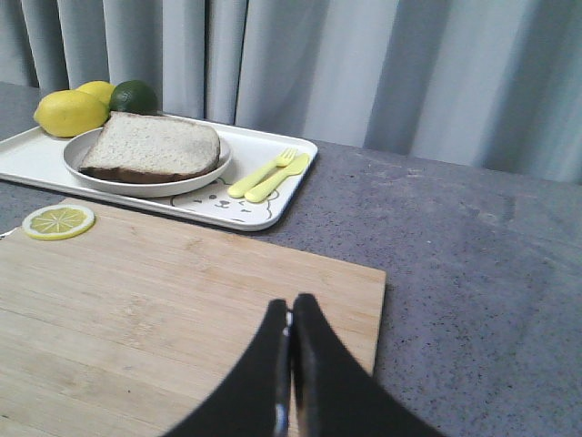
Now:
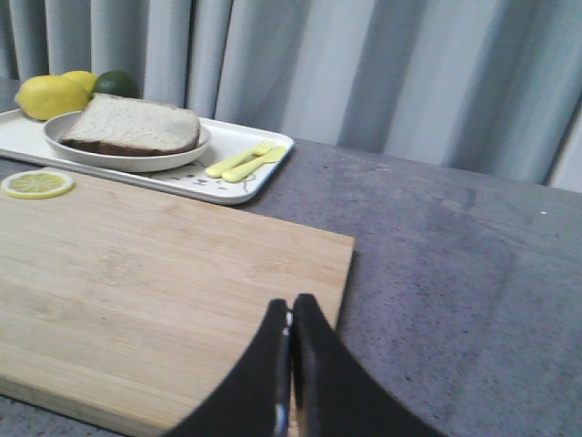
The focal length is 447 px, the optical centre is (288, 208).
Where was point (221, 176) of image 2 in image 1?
[244, 196]
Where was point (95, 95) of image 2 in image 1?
[112, 114]
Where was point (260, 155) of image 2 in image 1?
[283, 166]
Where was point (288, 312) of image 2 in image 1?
on the gripper
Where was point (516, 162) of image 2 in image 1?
[556, 160]
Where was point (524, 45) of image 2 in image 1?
[566, 35]
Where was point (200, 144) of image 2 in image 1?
[221, 161]
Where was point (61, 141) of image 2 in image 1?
[80, 169]
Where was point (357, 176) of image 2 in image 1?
[386, 186]
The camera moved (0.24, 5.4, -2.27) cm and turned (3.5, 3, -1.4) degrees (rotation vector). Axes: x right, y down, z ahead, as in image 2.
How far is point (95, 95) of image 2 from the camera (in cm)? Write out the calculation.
In image 1: (112, 114)
Lens distortion: small
Corrected for the turn = (112, 114) rotated by (-3.5, -3, 1.4) degrees = (89, 136)
Parallax in y = 136 - 95 = 41 px
Pixels from centre = 136 - 208 = -72 px
Depth = (focal length * move down - pixels from centre * move ahead) / parallax = (447 * 5.4 - (-72) * (-2.27)) / 41 = (2413.8 - 163.44) / 41 = 2250.36 / 41 = 54.9 cm
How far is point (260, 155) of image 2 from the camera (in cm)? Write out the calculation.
In image 1: (283, 166)
Lens distortion: small
Corrected for the turn = (283, 166) rotated by (-3.5, -3, 1.4) degrees = (260, 193)
Parallax in y = 193 - 155 = 38 px
Pixels from centre = 193 - 208 = -15 px
Depth = (focal length * move down - pixels from centre * move ahead) / parallax = (447 * 5.4 - (-15) * (-2.27)) / 38 = (2413.8 - 34.05) / 38 = 2379.75 / 38 = 62.6 cm
